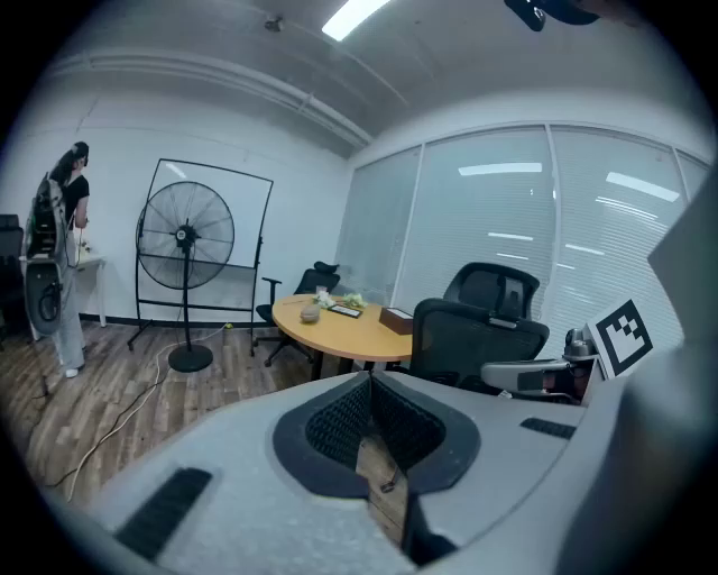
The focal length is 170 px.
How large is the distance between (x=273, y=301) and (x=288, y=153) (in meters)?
1.843

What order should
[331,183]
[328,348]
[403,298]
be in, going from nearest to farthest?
[328,348] → [403,298] → [331,183]

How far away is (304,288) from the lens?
194.1 cm

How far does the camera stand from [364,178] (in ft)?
6.313

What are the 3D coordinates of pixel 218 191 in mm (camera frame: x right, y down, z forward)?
(-1304, -874, 1130)

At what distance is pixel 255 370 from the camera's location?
124.4 centimetres

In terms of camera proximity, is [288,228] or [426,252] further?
[288,228]

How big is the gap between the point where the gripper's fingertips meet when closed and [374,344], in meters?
0.616

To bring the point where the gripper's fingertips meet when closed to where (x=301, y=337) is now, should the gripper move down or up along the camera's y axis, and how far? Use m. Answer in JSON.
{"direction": "down", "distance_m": 0.135}

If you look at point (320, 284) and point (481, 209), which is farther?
point (320, 284)

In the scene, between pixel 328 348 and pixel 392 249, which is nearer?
pixel 328 348

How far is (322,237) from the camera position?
87.46 inches

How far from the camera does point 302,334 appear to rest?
64.1 centimetres

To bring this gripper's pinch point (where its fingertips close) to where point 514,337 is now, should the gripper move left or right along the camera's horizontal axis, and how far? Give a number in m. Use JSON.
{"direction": "right", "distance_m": 0.464}

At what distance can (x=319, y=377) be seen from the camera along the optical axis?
48.91 inches

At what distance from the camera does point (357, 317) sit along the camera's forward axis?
101.0cm

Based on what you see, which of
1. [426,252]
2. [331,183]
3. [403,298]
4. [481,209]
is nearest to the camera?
[481,209]

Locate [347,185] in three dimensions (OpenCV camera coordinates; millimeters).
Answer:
(-224, -1471, 2213)

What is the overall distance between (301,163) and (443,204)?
183.8cm

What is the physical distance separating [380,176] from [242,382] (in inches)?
94.15

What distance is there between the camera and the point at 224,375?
1045 mm

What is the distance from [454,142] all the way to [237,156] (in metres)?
2.222

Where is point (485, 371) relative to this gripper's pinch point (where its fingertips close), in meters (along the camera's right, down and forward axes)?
(0.128, 0.039, 0.044)

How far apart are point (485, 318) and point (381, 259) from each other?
4.109 feet

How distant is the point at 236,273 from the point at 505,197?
8.485 feet

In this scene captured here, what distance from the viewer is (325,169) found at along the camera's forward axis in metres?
2.046

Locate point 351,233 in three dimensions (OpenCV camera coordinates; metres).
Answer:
(-0.135, -0.674, 2.005)
